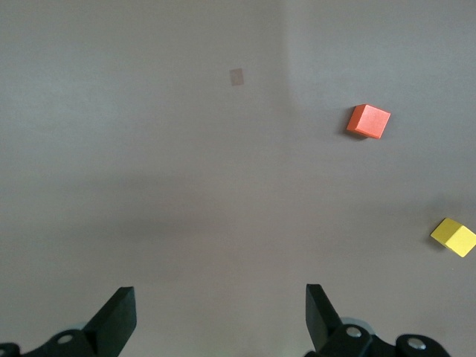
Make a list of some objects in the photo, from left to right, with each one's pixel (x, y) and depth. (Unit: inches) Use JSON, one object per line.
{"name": "red cube", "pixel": [368, 120], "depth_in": 20.3}
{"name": "yellow cube", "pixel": [452, 234], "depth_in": 22.1}

